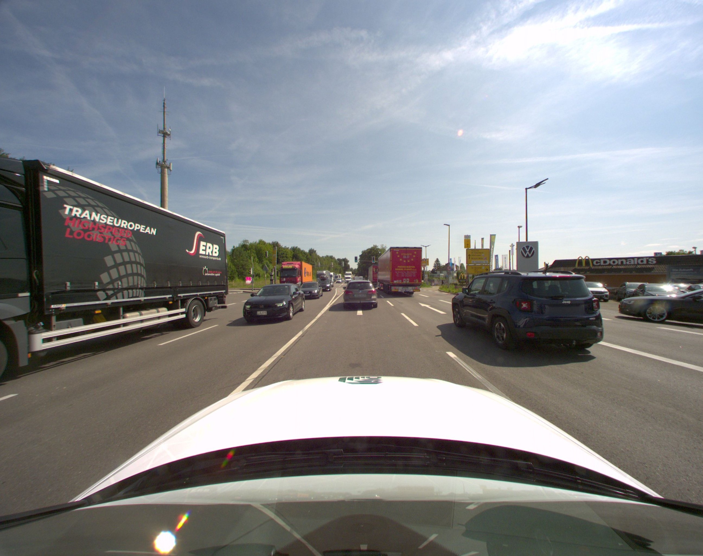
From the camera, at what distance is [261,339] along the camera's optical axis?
6948 millimetres

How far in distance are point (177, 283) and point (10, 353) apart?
4200mm

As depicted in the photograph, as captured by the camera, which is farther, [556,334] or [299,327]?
[299,327]

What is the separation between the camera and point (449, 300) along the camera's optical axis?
58.8ft

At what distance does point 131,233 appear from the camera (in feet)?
22.6

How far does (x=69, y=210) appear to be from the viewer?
5.36 metres

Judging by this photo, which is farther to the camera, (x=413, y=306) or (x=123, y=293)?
(x=413, y=306)

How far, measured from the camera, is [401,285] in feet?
80.9

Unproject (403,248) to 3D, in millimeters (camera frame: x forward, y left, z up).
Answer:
(20941, -3738, 2191)

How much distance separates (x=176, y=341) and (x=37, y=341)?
2.76 metres

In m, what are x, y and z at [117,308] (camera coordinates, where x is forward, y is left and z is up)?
(7.30, 6.62, -0.89)

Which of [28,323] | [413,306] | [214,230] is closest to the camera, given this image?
[28,323]

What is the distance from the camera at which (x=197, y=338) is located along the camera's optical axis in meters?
7.59

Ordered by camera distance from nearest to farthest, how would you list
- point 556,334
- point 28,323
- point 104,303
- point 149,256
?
point 556,334 → point 28,323 → point 104,303 → point 149,256

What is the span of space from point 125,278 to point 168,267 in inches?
59.3

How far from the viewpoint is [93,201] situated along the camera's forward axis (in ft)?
19.2

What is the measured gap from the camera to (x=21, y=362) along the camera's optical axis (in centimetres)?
449

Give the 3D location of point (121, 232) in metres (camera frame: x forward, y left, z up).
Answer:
(6.56, 5.87, 1.08)

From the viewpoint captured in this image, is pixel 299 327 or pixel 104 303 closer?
pixel 104 303

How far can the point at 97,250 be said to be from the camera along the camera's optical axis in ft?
19.4

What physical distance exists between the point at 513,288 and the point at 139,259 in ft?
30.3

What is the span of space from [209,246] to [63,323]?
596cm

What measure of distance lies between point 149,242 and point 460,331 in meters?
9.16
